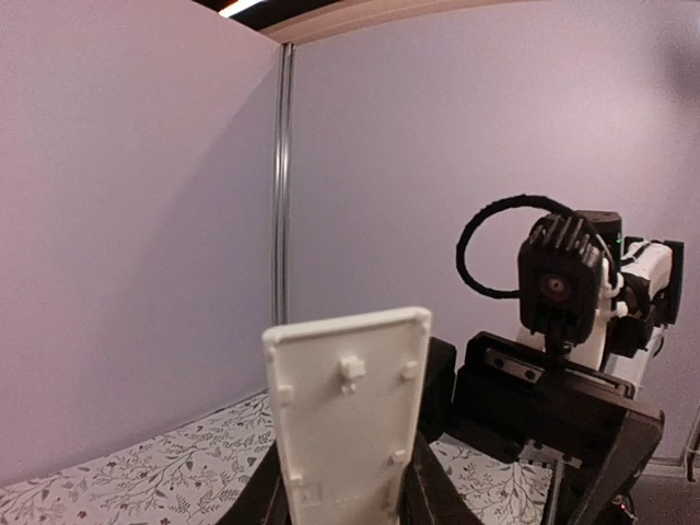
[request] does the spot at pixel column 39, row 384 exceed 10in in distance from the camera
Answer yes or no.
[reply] yes
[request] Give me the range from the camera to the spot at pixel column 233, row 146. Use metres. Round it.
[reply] 0.82m
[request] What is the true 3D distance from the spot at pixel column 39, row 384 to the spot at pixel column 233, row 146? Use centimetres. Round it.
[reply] 65cm
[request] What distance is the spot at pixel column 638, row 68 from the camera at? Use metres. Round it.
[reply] 0.49m
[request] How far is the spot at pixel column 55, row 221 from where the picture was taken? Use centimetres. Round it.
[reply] 50cm
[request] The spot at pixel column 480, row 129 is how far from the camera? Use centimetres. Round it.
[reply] 68cm
